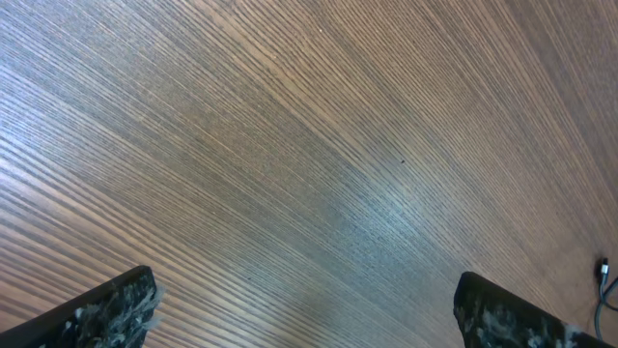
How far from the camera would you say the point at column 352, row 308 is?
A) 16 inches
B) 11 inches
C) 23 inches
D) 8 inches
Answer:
B
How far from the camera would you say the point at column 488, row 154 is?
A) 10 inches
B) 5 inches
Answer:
A
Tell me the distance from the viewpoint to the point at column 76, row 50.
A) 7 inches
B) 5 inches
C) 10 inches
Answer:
A
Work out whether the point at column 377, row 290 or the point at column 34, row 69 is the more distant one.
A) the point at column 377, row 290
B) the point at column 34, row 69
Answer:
A
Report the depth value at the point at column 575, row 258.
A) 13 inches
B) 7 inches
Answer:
A
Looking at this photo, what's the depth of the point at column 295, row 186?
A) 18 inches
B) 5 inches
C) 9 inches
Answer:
C
